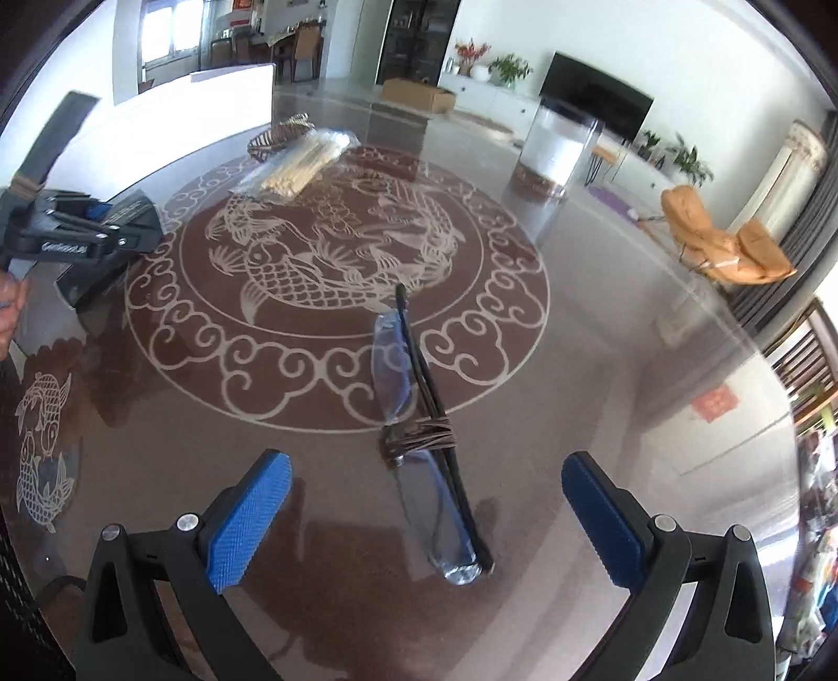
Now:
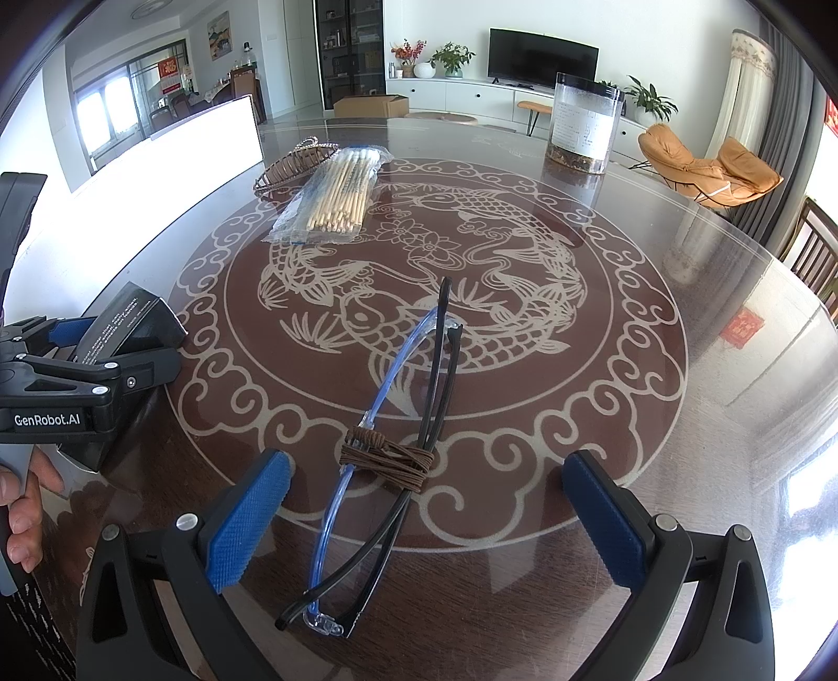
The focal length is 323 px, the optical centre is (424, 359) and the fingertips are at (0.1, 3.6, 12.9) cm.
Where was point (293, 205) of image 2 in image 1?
[261, 167]
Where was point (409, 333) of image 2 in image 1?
[279, 273]
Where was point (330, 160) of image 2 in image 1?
[305, 136]
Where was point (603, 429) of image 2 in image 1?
[381, 378]
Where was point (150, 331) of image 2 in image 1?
[143, 221]
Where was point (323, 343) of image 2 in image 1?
[226, 268]
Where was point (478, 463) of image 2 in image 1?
[272, 365]
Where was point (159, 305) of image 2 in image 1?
[153, 208]
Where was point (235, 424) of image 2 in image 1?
[155, 305]
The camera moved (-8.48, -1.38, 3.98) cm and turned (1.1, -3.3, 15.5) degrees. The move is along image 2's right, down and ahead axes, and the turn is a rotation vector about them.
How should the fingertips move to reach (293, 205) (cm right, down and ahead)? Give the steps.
Match in image 1: (261, 167)
Lens distortion: too large to triangulate
Depth by eye: about 21.5 cm
Right of the camera: about -10.1 cm
Down from the camera: about -11.9 cm
Offset = (right, down, depth) - fingertips = (-10.1, -11.9, 21.5) - (0.1, 3.6, 12.9) = (-10.2, -15.5, 8.6) cm
Would the fingertips close on that exact spot? no
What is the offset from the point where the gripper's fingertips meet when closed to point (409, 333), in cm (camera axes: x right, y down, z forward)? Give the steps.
Match in image 1: (279, 273)
Lens distortion: too large to triangulate
Depth by eye: about 15.2 cm
Right of the camera = (x - centre x) * depth / focal length = (409 - 424) * 15.2 / 323 = -0.7 cm
Down from the camera = (y - centre y) * depth / focal length = (333 - 359) * 15.2 / 323 = -1.2 cm
Offset = (right, down, depth) - fingertips = (-0.7, -1.2, 15.2) - (0.1, 3.6, 12.9) = (-0.8, -4.8, 2.3) cm
Would the fingertips close on that exact spot? no
